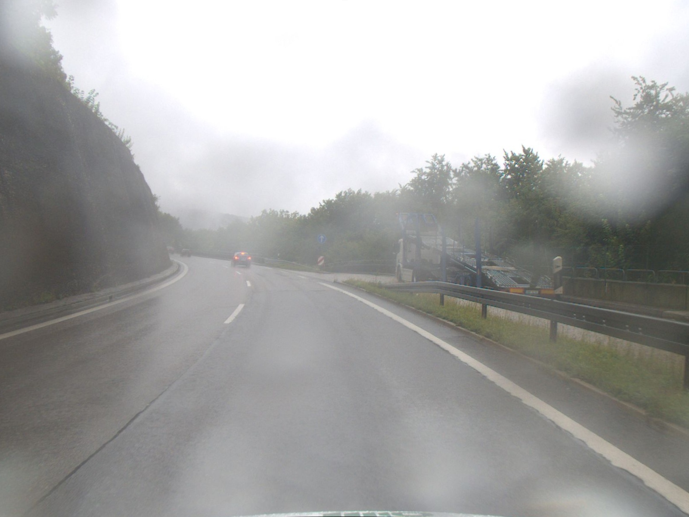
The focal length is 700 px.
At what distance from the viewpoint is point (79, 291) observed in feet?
76.0

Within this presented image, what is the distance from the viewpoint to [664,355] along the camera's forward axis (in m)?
8.43

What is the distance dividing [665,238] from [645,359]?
23924 millimetres

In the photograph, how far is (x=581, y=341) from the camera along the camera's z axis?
10.8 meters

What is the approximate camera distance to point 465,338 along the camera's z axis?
12.7m

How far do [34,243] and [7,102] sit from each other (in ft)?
14.8

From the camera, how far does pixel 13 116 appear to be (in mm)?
21138

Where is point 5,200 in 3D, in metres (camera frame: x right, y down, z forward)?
(-8.99, -1.45, 18.38)

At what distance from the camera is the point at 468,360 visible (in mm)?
10185

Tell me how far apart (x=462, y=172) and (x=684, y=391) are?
69699 mm

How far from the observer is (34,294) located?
62.1 feet

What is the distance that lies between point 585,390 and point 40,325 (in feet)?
40.3

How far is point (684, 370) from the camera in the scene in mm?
7480

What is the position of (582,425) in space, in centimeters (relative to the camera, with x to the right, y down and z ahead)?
(213, 142, 623)

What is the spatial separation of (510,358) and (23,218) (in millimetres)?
14815

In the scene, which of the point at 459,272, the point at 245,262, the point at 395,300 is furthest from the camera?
the point at 245,262

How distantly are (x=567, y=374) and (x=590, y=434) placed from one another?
261 centimetres

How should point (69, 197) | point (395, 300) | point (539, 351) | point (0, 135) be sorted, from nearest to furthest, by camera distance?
point (539, 351) < point (0, 135) < point (395, 300) < point (69, 197)

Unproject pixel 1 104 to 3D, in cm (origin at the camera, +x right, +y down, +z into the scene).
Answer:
(-1009, -432, 2037)

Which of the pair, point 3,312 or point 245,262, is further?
point 245,262

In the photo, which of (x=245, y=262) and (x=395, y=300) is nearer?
(x=395, y=300)

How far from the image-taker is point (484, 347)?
11547 mm

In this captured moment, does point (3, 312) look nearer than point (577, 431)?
No
